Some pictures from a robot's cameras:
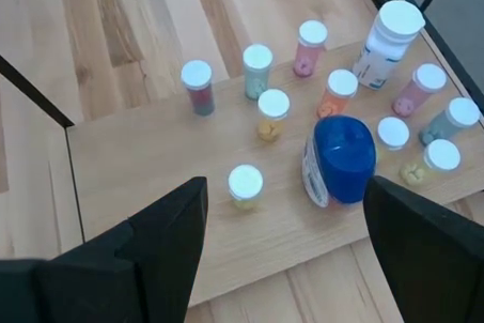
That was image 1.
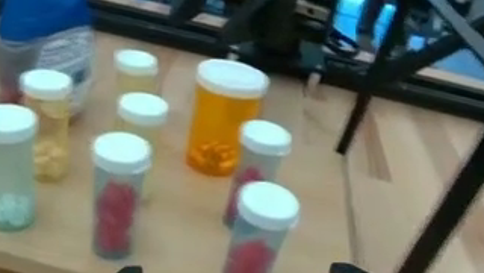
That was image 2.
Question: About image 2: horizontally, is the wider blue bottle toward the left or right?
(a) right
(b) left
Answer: (b)

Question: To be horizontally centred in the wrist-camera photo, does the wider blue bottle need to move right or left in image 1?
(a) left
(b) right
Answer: (a)

